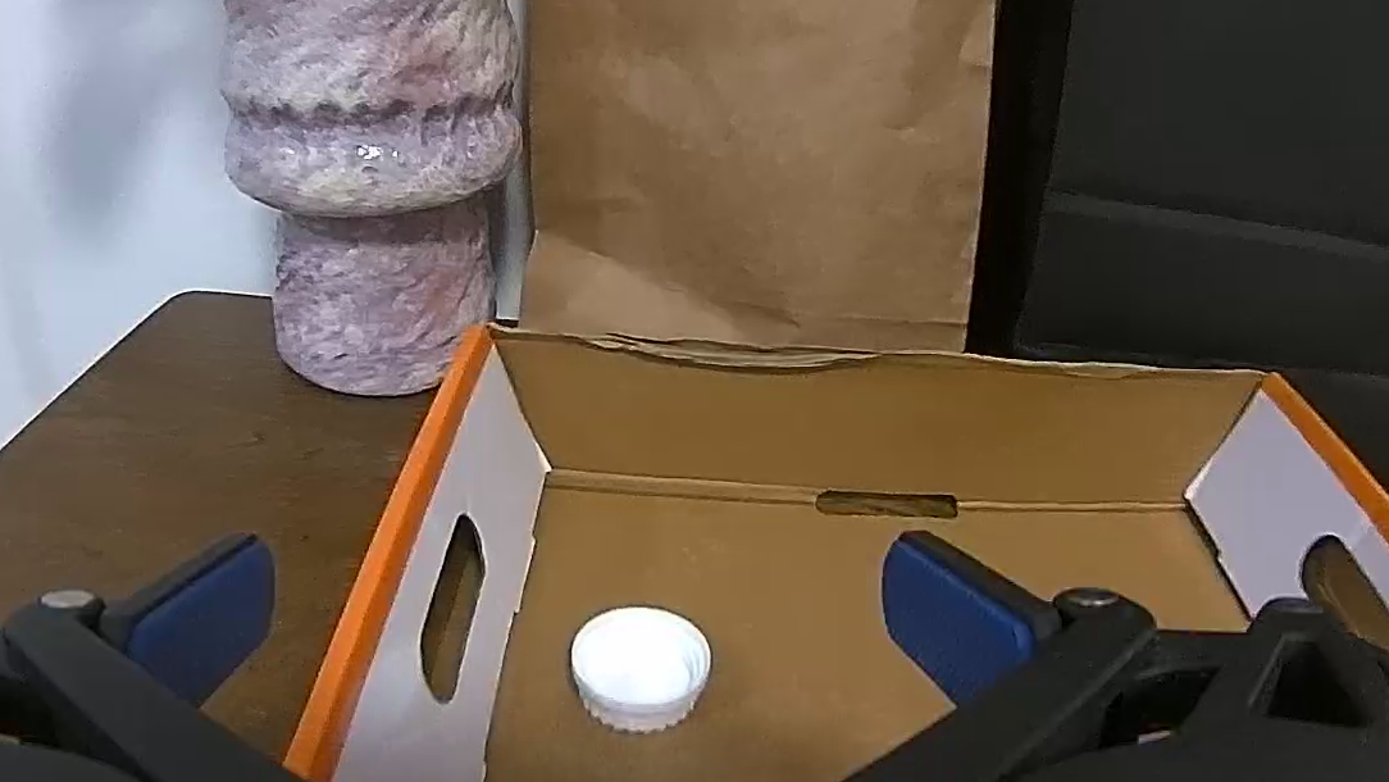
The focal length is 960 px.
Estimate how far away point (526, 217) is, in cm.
48.2
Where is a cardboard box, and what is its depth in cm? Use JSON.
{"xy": [895, 462], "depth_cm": 36.5}
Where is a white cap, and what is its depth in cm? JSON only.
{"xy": [641, 668], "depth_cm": 27.3}
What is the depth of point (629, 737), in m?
0.268
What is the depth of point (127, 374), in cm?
45.0
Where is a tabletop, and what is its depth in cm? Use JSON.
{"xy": [96, 472], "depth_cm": 37.5}
